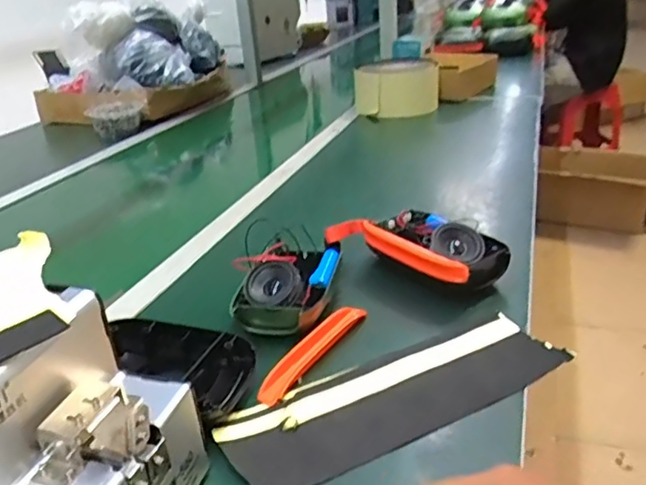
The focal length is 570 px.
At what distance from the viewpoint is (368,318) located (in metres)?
0.588

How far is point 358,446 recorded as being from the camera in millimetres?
424

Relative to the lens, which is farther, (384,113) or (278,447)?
(384,113)

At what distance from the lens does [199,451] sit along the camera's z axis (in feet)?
1.303

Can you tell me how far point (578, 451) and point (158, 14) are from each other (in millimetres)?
1614

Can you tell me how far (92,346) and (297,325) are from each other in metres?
0.209

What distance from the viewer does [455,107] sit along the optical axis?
132.8 centimetres

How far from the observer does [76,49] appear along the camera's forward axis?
1.569 m

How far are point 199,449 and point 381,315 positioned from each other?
10.11 inches

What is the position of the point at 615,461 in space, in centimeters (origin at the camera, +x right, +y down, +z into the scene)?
(68.5, 51.3, 134.7)

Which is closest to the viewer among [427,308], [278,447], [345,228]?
[278,447]

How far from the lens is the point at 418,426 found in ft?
1.441

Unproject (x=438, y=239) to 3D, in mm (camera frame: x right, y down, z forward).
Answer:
(123, -3, 608)

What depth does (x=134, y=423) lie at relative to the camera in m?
0.342

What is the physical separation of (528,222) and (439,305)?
259 mm

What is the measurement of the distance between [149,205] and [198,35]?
0.537m

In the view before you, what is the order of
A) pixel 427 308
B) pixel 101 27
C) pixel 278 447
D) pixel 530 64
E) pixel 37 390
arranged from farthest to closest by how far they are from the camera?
pixel 530 64 > pixel 101 27 > pixel 427 308 > pixel 278 447 > pixel 37 390

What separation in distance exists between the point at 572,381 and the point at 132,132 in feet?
4.393

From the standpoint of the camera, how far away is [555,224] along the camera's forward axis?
251.0 centimetres

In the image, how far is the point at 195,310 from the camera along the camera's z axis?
923mm

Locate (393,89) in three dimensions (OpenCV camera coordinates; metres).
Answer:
(0.157, -0.344, 1.293)

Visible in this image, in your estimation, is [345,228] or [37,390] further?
[345,228]

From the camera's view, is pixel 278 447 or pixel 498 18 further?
pixel 498 18
